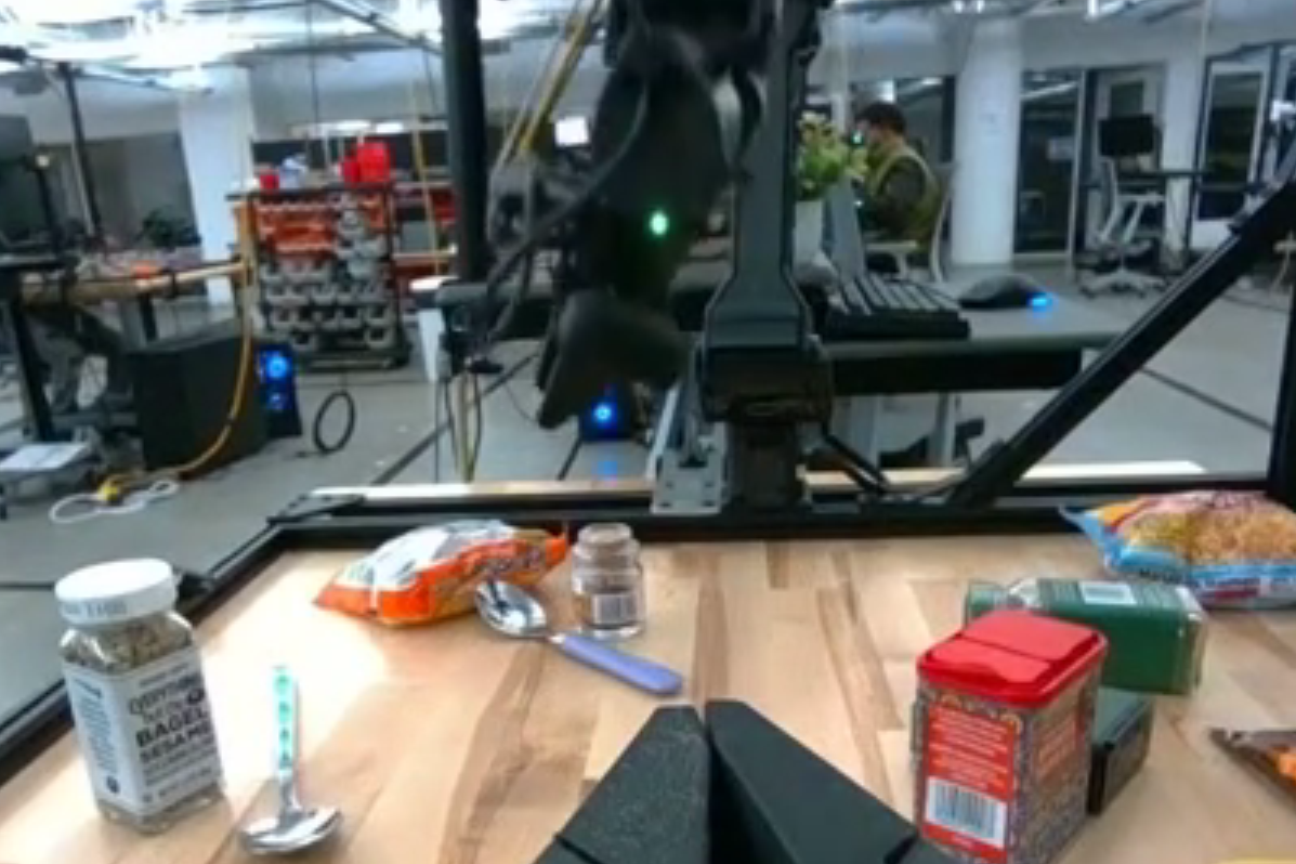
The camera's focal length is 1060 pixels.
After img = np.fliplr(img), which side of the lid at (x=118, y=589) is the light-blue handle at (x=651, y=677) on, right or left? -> left
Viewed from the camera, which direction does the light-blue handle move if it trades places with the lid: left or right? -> left
